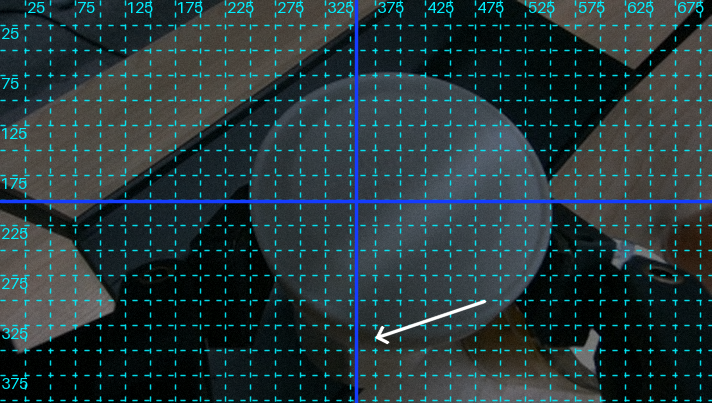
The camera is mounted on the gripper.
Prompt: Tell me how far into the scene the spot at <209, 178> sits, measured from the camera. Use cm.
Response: 27.9

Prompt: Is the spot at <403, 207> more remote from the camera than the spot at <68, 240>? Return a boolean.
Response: false

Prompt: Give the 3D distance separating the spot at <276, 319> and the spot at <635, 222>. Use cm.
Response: 27.5

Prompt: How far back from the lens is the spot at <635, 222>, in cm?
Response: 27.5

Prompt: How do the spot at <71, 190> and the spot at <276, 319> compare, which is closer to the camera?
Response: spot at <276, 319>

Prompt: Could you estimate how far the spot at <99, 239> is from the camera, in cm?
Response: 25.6

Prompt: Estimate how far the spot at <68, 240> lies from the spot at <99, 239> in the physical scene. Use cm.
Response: 2.6

